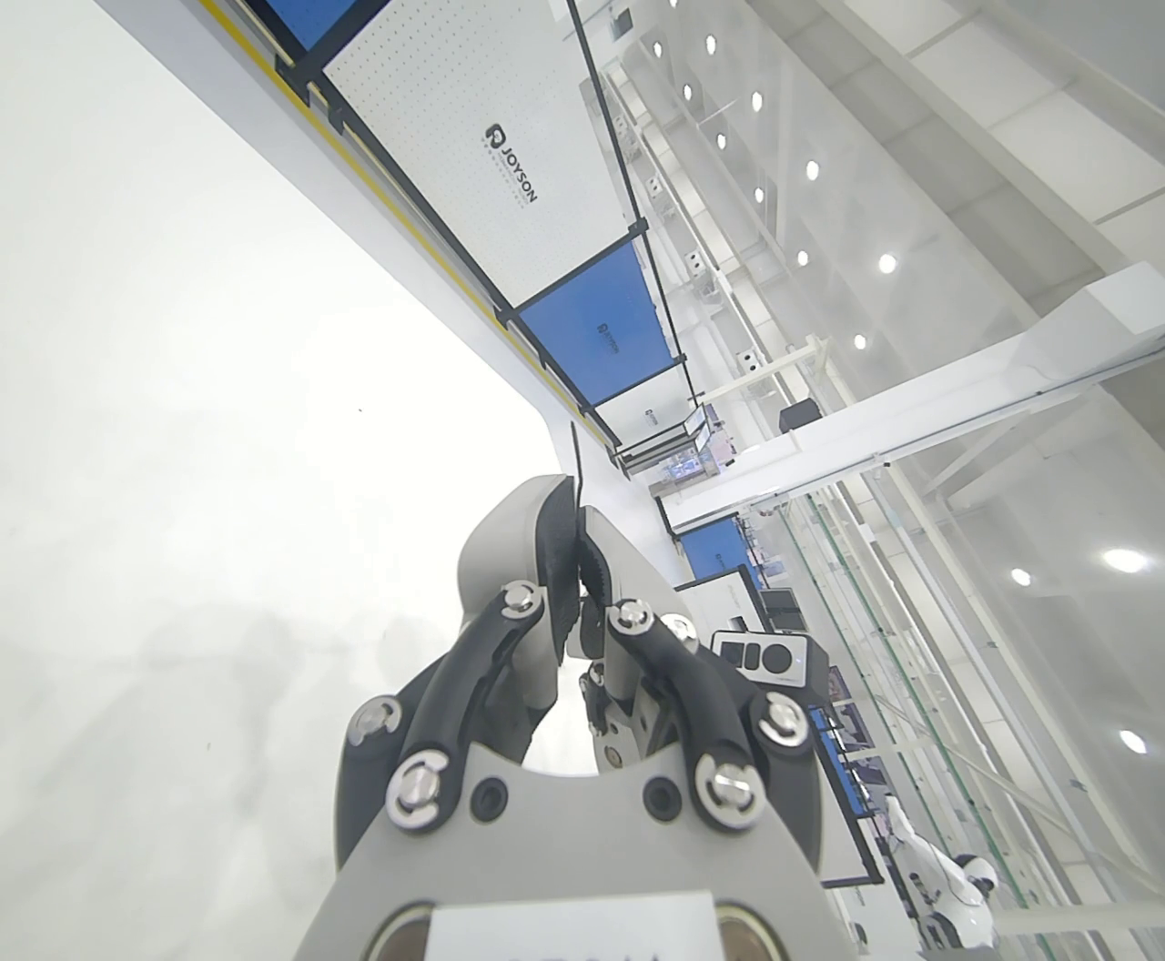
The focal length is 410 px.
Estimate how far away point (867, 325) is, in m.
3.816
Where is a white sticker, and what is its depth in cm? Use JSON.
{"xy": [644, 925], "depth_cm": 4.8}
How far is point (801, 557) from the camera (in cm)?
465.0
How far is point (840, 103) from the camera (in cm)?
321.6
